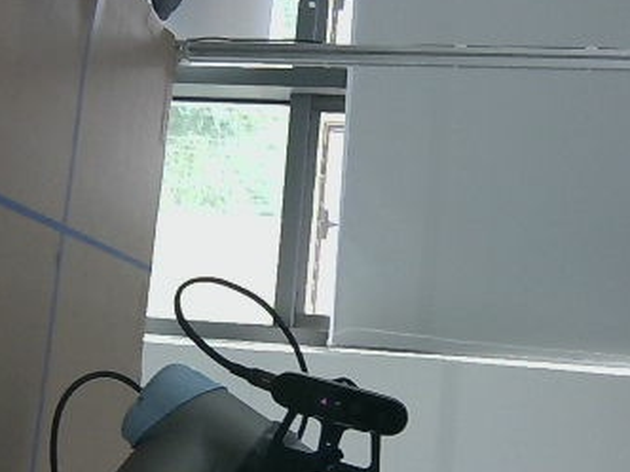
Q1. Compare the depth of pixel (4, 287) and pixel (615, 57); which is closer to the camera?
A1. Pixel (4, 287).

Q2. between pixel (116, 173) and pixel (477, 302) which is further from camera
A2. Pixel (477, 302).

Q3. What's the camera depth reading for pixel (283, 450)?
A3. About 612mm.

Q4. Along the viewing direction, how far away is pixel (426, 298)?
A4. About 2284mm.

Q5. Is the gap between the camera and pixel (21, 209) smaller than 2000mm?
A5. Yes.

